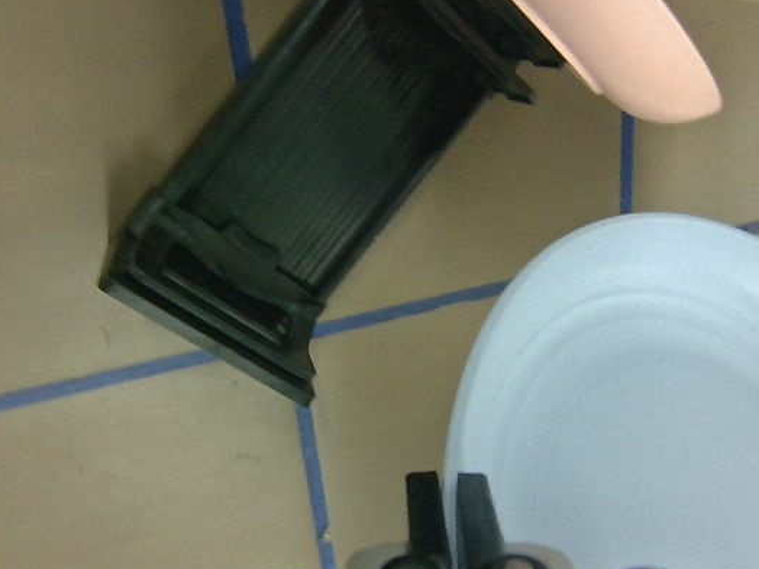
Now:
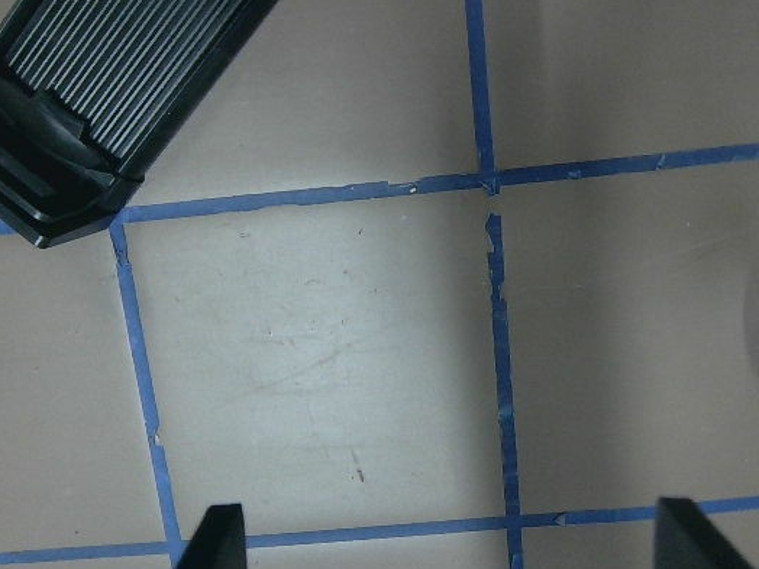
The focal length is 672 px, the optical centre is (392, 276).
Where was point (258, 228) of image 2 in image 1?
[433, 325]
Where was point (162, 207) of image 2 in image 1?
[344, 320]
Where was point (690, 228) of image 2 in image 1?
hidden
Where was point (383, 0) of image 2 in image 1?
[550, 107]
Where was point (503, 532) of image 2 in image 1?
hidden
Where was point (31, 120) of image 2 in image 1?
[227, 259]
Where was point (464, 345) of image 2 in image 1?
hidden
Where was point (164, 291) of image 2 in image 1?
[343, 399]
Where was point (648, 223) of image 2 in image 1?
hidden
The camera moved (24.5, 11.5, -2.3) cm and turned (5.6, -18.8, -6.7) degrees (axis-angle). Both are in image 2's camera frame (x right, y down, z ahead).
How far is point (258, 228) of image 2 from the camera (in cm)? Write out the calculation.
Match in image 1: (433, 325)
Lens distortion: small
With the camera's turn undone = (433, 325) rotated by (-5.6, 18.8, 6.7) degrees = (658, 417)
Shift in x = 658 − 258 = 400 px
Pixels from centre = 658 − 392 = 266 px
Depth = (focal length × move right − pixels from centre × move ahead) ÷ shift = (672 × 24.5 − 266 × (-2.3)) ÷ 400 = (16464 − (-611.8)) ÷ 400 = 17075.8 ÷ 400 = 42.7 cm
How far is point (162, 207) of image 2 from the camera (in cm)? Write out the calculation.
Match in image 1: (344, 320)
Lens distortion: small
With the camera's turn undone = (344, 320) rotated by (-5.6, 18.8, 6.7) degrees = (560, 397)
Shift in x = 560 − 162 = 398 px
Pixels from centre = 560 − 392 = 168 px
Depth = (focal length × move right − pixels from centre × move ahead) ÷ shift = (672 × 24.5 − 168 × (-2.3)) ÷ 398 = (16464 − (-386.4)) ÷ 398 = 16850.4 ÷ 398 = 42.3 cm
